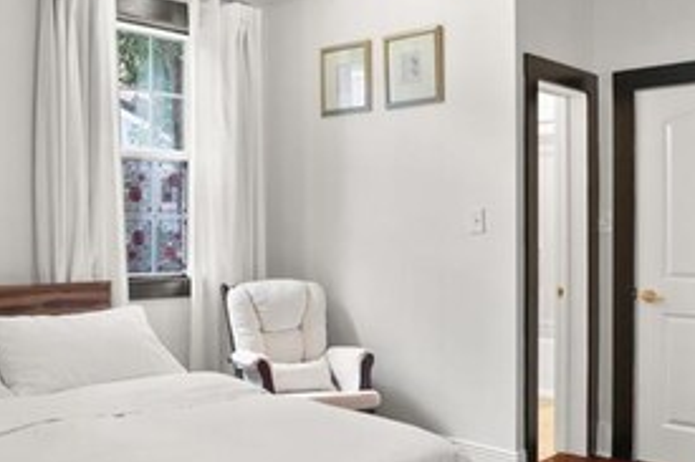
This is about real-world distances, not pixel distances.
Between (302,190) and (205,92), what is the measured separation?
2.80ft

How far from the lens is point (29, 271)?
381cm

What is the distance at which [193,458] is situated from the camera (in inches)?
92.4

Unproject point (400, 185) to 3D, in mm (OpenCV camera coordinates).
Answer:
(263, -245, 4605)

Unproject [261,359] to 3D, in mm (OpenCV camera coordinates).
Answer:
(-443, 651, 4103)

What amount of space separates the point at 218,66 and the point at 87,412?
2.49m

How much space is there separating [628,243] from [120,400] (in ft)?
10.1

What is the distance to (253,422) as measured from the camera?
275cm

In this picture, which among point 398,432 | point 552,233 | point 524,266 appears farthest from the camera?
point 552,233

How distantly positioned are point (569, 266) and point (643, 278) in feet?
1.23

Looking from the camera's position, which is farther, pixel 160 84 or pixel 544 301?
pixel 544 301

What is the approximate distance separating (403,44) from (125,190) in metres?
1.70

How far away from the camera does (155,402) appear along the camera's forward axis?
117 inches

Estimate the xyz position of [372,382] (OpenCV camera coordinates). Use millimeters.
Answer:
(121, 855, 4684)

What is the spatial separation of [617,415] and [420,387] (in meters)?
1.15

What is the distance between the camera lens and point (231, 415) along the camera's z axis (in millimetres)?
2825

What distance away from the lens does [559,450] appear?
4.99 meters

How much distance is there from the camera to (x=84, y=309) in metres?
3.85

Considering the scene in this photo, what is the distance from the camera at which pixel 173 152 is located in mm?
4599

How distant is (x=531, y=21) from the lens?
14.3ft

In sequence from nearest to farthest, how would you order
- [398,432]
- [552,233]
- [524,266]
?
1. [398,432]
2. [524,266]
3. [552,233]

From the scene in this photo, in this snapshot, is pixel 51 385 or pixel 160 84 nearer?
pixel 51 385
